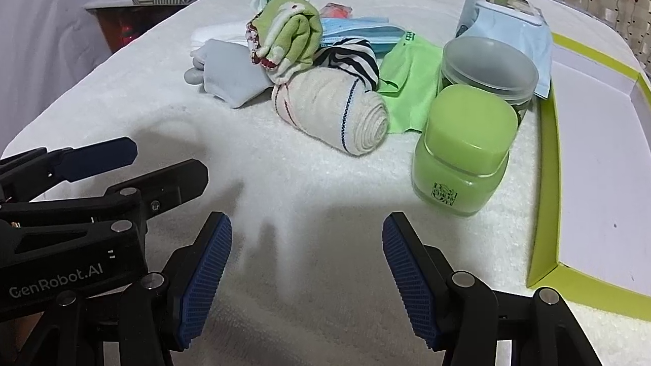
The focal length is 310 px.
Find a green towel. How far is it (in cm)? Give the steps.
Pixel: (285, 34)
Edges: (259, 64), (315, 8)
Size in pixels = √((315 − 259)² + (64 − 8)²) = 79 px
Physical size ≈ 5.0 cm
Depth = focal length × physical size / size in pixels = 310 × 5.0 / 79 = 19.6 cm
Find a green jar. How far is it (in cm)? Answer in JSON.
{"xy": [462, 148], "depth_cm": 13.3}
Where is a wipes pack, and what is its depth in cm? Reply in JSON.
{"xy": [490, 13], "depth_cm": 21.0}
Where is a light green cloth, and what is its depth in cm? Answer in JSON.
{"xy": [408, 70], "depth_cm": 23.0}
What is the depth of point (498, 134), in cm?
13.0
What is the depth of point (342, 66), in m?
0.218
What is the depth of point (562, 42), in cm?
24.6
